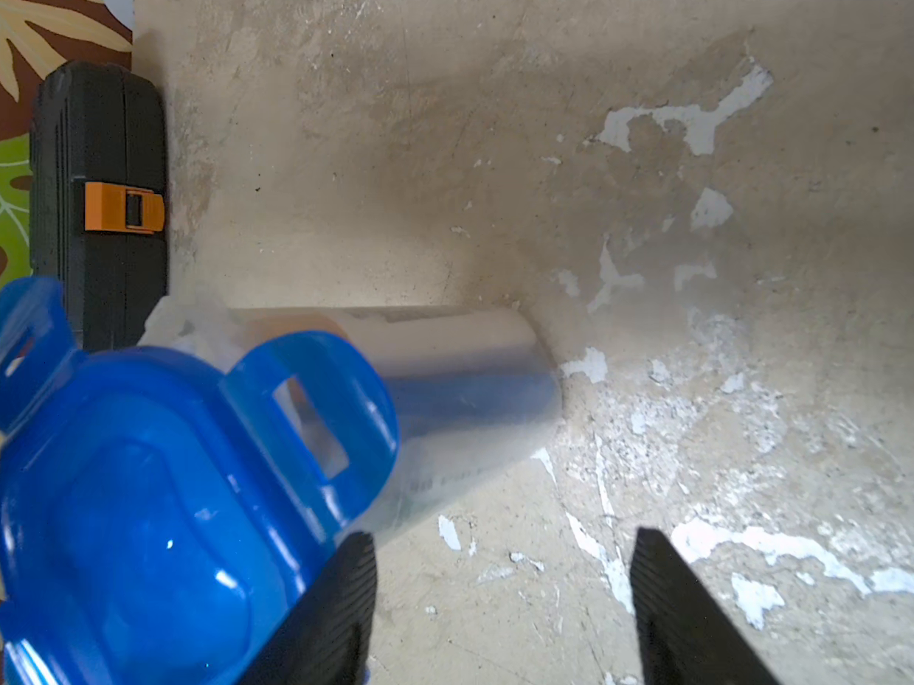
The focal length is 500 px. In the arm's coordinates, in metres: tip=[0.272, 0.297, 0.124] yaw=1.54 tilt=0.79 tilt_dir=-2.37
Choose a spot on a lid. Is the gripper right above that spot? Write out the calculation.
Lid: at (175, 519)
Going straight down, the gripper lands at: (679, 435)
Error right in the image ≈ -0.055 m
Error up in the image ≈ 0.005 m, after correcting for the viewing angle (in raw pixels, the point is below the landing spot)
Image right, in the arm's axes = (cos(yaw), sin(yaw)) = (cos(1.54), sin(1.54)) = (0.031, 1.000)
Image up, in the arm's axes = (-sin(yaw), cos(yaw)) = (-1.000, 0.031)
Move = error right × image right + error up × image up = -0.055 × (0.031, 1.000) + 0.005 × (-1.000, 0.031) = (-0.007, -0.055) m
Goal = tip + move = (0.272, 0.297) + (-0.007, -0.055) = (0.265, 0.242) m
Length of the move = √((-0.007)² + (-0.055)²) = 0.055 m
Lined up (within 0.02 m)? 0.055 ≥ 0.02, so no
